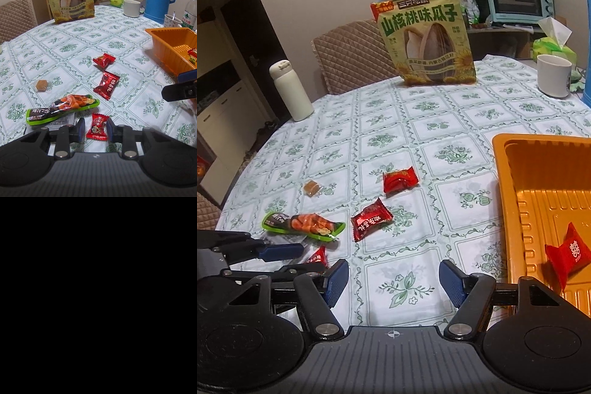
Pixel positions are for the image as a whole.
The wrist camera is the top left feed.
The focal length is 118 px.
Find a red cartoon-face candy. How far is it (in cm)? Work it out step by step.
Pixel: (97, 127)
Edge pixels: (96, 140), (100, 113)
Size in pixels = sqrt((100 - 96)^2 + (140 - 113)^2) = 27 px
Physical size: about 3.9 cm
Distance = focal length * physical size / size in pixels = 118 * 3.9 / 27 = 17.0 cm
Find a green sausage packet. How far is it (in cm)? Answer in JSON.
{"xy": [61, 108], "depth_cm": 16.3}
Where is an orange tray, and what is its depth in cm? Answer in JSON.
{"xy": [170, 39], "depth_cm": 28.8}
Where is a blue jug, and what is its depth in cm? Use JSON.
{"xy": [157, 4], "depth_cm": 39.1}
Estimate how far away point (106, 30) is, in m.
0.373
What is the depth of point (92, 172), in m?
0.046
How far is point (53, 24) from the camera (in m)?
0.448
